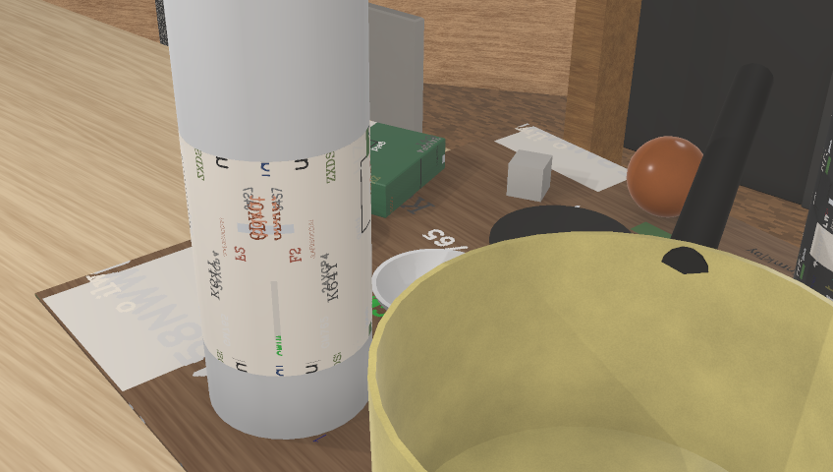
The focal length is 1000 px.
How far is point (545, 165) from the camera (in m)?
0.72
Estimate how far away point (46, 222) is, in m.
0.70
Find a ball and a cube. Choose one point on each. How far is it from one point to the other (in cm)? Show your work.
Ball: at (663, 175), depth ~ 67.5 cm
Cube: at (528, 175), depth ~ 72.1 cm
Offset in the image plane ~ 8.6 cm
Depth offset = 72.1 - 67.5 = 4.6 cm
Straight-line distance = sqrt(offset in the image plane**2 + depth offset**2) = sqrt(8.6**2 + 4.6**2) = 9.8 cm
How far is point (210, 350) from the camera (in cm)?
50.0
